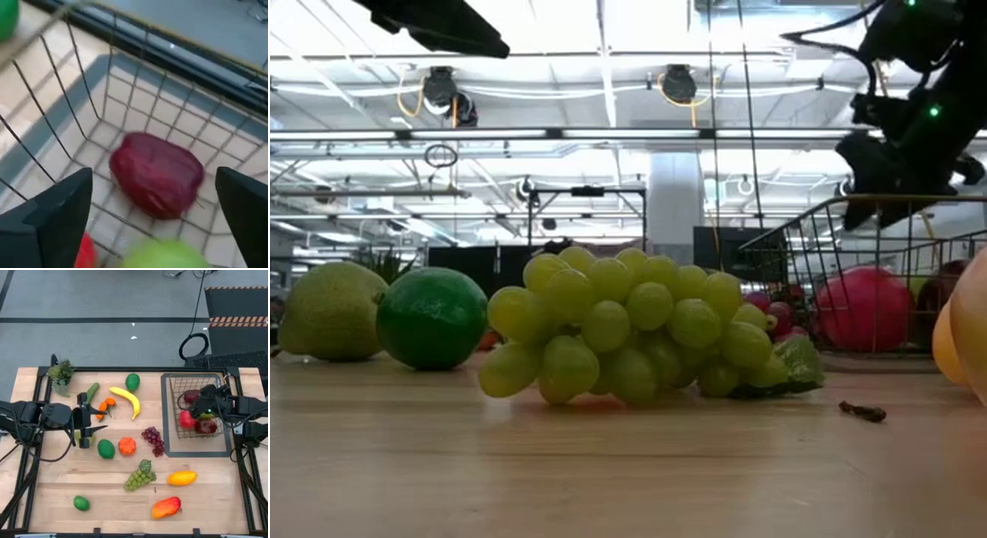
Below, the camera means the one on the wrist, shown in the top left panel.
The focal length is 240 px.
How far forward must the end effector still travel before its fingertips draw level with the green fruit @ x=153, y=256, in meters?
0.028 meters
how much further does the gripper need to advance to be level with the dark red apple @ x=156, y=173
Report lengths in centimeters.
6.9 centimeters
